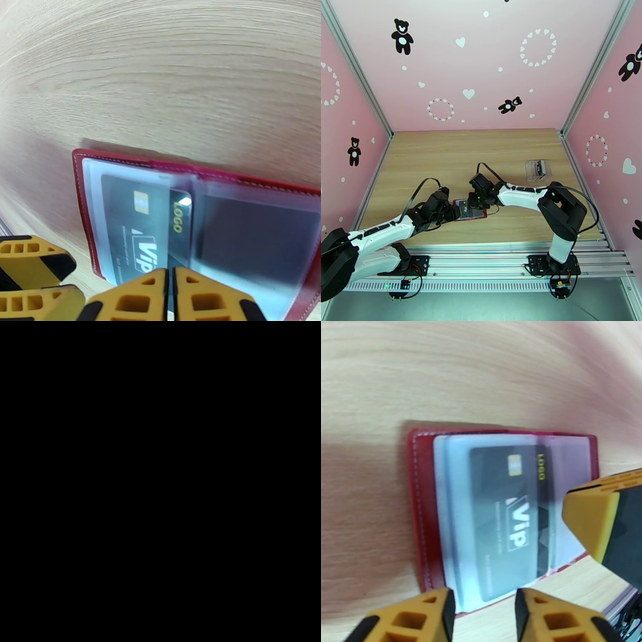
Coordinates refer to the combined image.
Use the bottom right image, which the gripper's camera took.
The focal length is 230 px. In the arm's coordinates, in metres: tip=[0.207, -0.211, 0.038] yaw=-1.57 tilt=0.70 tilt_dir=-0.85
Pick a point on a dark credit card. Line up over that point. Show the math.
Dark credit card: at (500, 521)
Where the gripper would land: (462, 578)
Gap right in the image ≈ 0.022 m
Gap up in the image ≈ 0.028 m
Image right, in the arm's axes = (cos(yaw), sin(yaw)) = (cos(-1.57), sin(-1.57)) = (0.001, -1.000)
Image up, in the arm's axes = (-sin(yaw), cos(yaw)) = (1.000, 0.001)
Move = gap right · image right + gap up · image up = 0.022 · (0.001, -1.000) + 0.028 · (1.000, 0.001) = (0.028, -0.022) m
Target = tip + move = (0.207, -0.211) + (0.028, -0.022) = (0.235, -0.233) m
Distance to move = √(0.028² + (-0.022)²) = 0.036 m
Already lined up (within 0.02 m)? 0.036 ≥ 0.02, so no
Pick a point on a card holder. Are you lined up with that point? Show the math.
Card holder: at (423, 532)
Where the gripper would land: (462, 578)
Gap right in the image ≈ -0.016 m
Gap up in the image ≈ 0.025 m
Image right, in the arm's axes = (cos(yaw), sin(yaw)) = (cos(-1.57), sin(-1.57)) = (0.001, -1.000)
Image up, in the arm's axes = (-sin(yaw), cos(yaw)) = (1.000, 0.001)
Move = gap right · image right + gap up · image up = -0.016 · (0.001, -1.000) + 0.025 · (1.000, 0.001) = (0.025, 0.016) m
Target = tip + move = (0.207, -0.211) + (0.025, 0.016) = (0.232, -0.195) m
Distance to move = √(0.025² + 0.016²) = 0.030 m
Lined up (within 0.02 m)? 0.030 ≥ 0.02, so no
